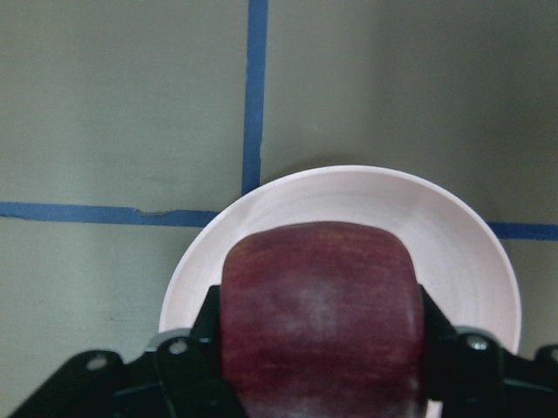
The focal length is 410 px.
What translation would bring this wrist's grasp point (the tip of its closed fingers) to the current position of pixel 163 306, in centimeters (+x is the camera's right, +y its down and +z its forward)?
(-7.5, 1.3, 5.4)

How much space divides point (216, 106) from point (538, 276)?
0.712 feet

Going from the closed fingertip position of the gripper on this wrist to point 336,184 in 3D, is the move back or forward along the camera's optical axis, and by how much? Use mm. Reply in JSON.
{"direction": "forward", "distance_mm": 52}

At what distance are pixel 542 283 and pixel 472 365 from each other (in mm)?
190

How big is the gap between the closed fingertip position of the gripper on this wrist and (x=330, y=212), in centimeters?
7.6

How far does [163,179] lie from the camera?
0.23m

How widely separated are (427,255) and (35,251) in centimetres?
22.4

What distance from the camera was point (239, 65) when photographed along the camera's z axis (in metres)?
0.21

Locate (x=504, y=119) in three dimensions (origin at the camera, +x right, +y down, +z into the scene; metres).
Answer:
(0.122, -0.049, 0.227)

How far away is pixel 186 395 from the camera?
0.268 ft

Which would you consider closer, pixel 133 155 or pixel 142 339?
pixel 133 155

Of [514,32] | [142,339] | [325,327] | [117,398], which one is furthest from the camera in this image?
[142,339]

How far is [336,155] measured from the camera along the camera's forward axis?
227mm

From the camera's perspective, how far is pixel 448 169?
0.761 ft

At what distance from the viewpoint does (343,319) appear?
120mm

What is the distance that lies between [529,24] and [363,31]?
0.294ft

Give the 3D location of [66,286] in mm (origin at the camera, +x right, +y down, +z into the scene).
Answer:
(-127, 46, 237)

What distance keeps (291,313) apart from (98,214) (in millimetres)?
153

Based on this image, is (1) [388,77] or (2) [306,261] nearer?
(2) [306,261]

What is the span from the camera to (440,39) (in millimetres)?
216

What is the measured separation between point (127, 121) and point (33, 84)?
0.05m

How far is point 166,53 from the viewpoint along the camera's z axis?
0.21 meters

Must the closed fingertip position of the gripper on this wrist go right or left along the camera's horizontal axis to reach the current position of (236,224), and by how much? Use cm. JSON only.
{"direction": "left", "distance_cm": 3.7}

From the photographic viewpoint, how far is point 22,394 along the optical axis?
0.25 m

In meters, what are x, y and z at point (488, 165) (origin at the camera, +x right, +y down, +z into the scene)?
(0.116, -0.024, 0.233)

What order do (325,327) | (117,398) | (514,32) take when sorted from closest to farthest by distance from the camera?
(117,398)
(325,327)
(514,32)

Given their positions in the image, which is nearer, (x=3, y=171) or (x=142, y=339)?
(x=3, y=171)
